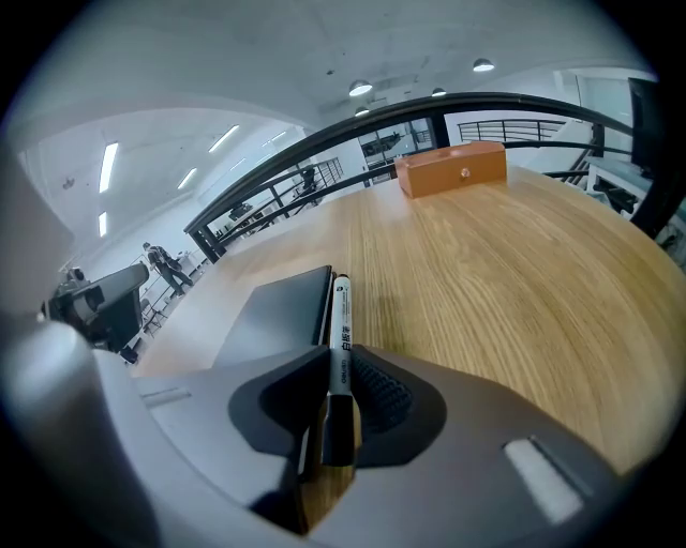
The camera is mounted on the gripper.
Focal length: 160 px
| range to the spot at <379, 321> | 14 cm. |
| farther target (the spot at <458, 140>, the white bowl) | Not found. |
